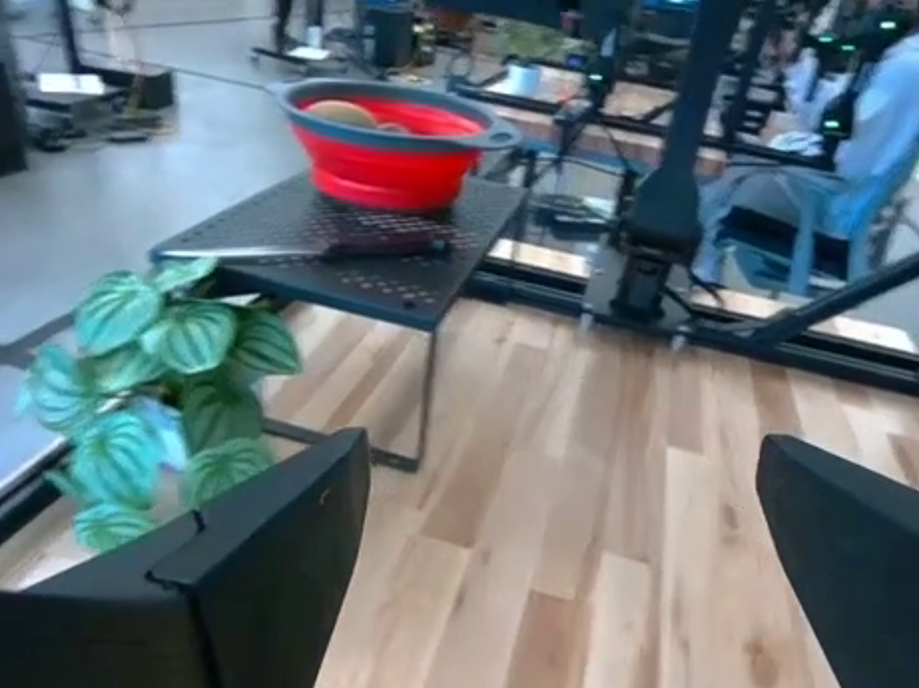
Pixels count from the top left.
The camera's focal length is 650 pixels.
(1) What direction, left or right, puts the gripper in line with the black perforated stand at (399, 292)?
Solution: left
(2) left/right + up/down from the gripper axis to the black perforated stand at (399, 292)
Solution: left 8.8 cm, down 5.6 cm
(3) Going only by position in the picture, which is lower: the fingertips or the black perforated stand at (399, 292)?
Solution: the fingertips
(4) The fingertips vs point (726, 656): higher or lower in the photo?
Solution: higher
